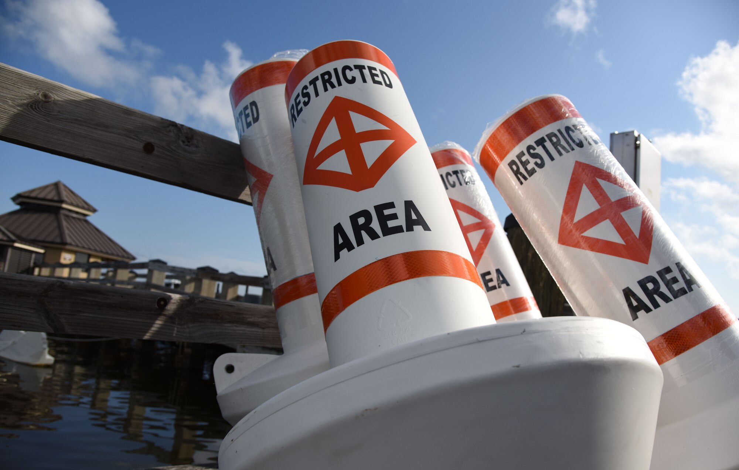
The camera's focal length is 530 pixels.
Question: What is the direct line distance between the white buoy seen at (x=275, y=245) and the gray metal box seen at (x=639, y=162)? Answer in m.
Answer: 1.59

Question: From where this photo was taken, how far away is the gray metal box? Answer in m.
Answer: 2.19

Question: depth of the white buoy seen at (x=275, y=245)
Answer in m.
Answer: 1.47

